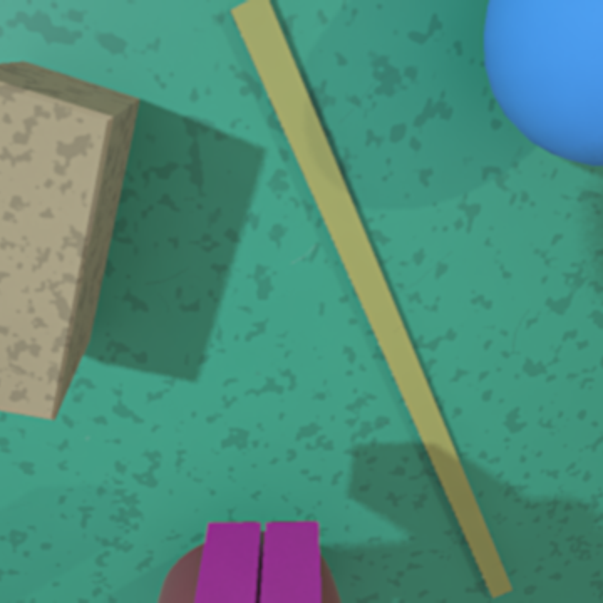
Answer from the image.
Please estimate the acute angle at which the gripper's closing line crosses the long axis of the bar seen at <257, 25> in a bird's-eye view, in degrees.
roughly 67°
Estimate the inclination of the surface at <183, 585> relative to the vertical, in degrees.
roughly 4°
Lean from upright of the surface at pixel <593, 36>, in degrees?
roughly 40°
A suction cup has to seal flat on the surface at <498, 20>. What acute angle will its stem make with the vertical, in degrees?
roughly 86°
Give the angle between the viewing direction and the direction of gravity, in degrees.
roughly 26°
